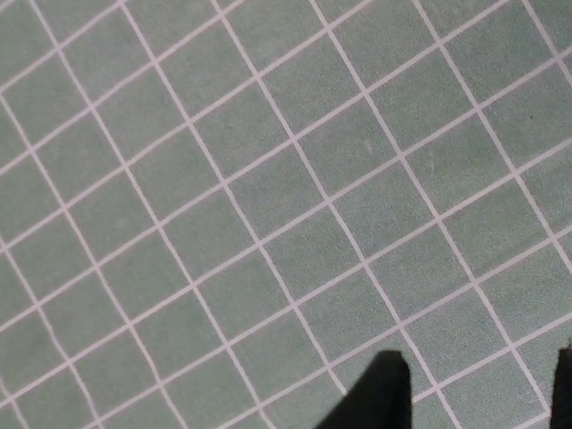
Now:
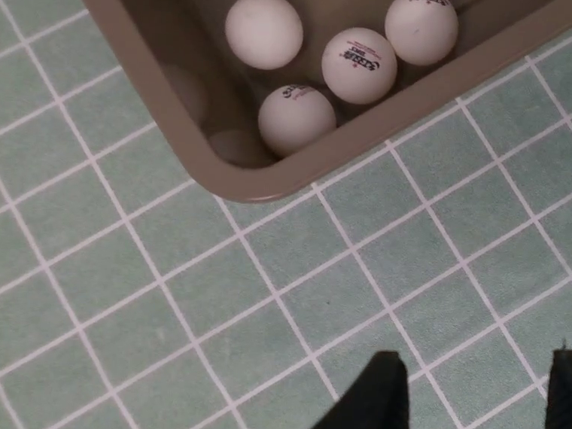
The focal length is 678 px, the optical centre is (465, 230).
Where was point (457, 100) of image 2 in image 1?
out of view
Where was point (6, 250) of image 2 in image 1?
[221, 62]
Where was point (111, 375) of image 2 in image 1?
[325, 185]
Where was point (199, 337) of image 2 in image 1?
[405, 150]
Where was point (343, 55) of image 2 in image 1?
out of view
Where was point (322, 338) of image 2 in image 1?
[525, 154]
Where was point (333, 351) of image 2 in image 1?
[536, 168]
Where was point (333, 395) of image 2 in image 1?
[536, 213]
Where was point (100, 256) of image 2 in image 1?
[307, 67]
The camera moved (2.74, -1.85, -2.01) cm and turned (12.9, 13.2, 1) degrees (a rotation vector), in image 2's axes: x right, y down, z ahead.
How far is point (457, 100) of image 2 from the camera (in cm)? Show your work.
Match in image 1: out of view, so can't triangulate
Estimated depth ≈ 39.1 cm
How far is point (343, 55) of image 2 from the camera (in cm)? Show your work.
Match in image 1: out of view, so can't triangulate
Estimated depth ≈ 35.2 cm
